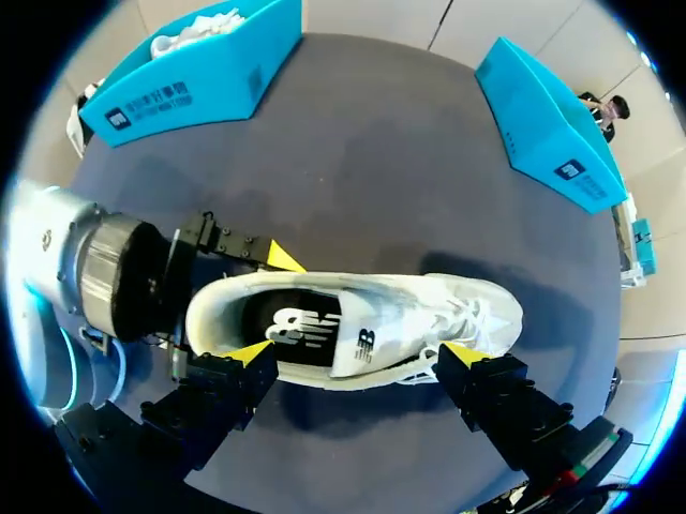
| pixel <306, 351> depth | 165 mm |
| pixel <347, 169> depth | 241 mm |
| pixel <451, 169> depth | 265 mm |
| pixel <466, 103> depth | 304 mm |
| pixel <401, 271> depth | 231 mm |
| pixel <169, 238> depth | 197 mm |
